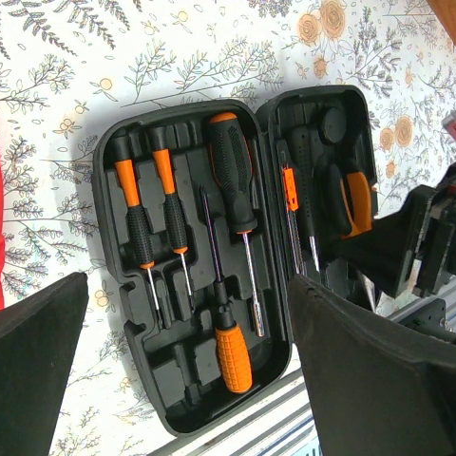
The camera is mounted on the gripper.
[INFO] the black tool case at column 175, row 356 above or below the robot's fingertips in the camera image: below
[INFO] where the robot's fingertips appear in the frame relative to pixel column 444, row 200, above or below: below
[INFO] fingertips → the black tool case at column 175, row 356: 16.2 cm
